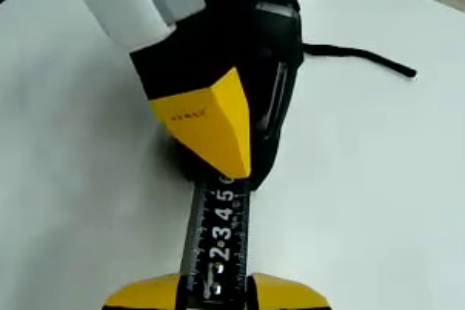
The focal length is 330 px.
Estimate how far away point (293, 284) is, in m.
0.09
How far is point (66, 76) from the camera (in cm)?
21.0
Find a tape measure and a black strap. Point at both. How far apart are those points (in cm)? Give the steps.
Tape measure: at (220, 204), depth ≈ 14.4 cm
Black strap: at (319, 50), depth ≈ 25.4 cm
Gap across the image ≈ 12.5 cm
Depth gap = 25.4 - 14.4 = 11.0 cm
Straight-line distance = √(gap across the image² + depth gap²) = √(12.5² + 11.0²) = 16.7 cm
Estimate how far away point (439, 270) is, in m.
0.13
